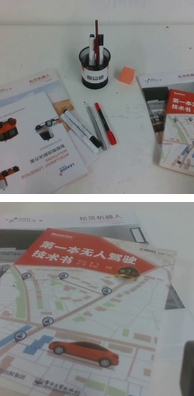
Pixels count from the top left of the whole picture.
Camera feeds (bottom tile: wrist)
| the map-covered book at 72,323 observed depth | 27.5 centimetres |
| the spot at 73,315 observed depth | 28.3 centimetres |
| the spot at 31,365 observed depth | 24.1 centimetres |
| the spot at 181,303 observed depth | 31.8 centimetres |
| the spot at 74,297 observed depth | 30.2 centimetres |
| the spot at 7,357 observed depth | 24.7 centimetres |
